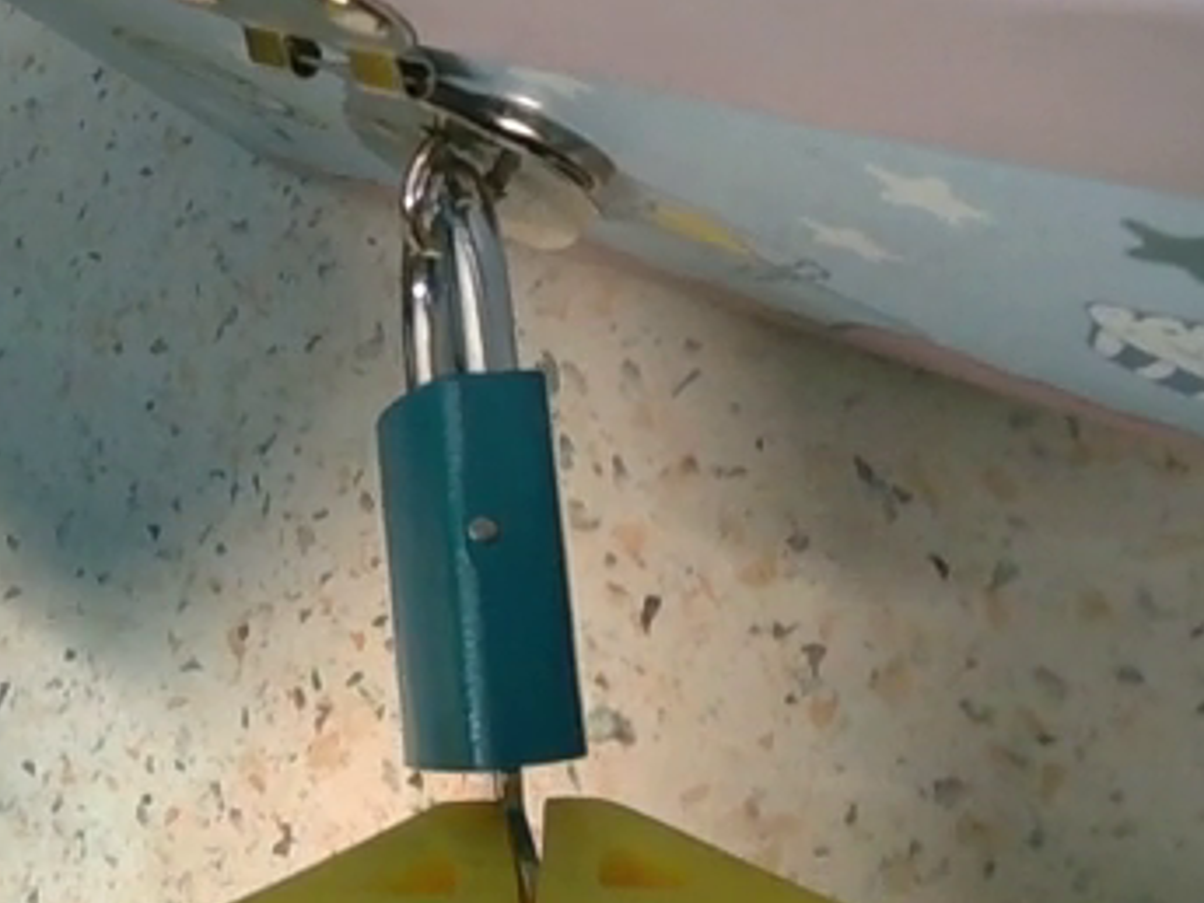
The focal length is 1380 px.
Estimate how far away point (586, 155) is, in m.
0.098
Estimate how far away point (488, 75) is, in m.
0.091
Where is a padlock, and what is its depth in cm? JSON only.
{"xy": [470, 467], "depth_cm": 8.5}
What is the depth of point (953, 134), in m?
0.062
